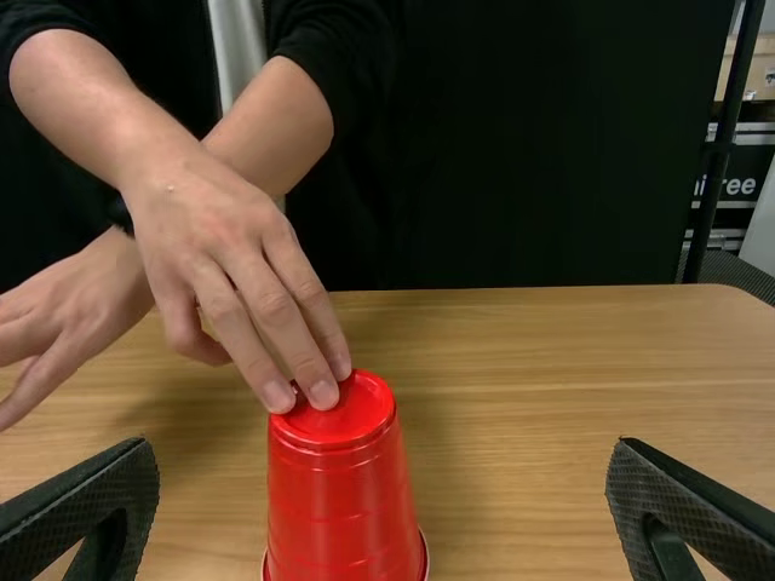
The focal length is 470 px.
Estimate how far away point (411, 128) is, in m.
0.756
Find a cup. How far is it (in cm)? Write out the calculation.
Pixel: (343, 521)
Edge pixels: (268, 475), (408, 475)
Apparent span = 408 - 268 = 140 px
Actual span ≈ 6.8 cm
Distance from the camera = focal length × actual span / apparent span = 470 × 6.8 / 140 = 22.8 cm
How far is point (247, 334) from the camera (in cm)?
22.5
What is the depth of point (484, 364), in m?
0.467
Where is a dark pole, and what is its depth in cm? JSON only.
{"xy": [746, 29], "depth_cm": 78.0}
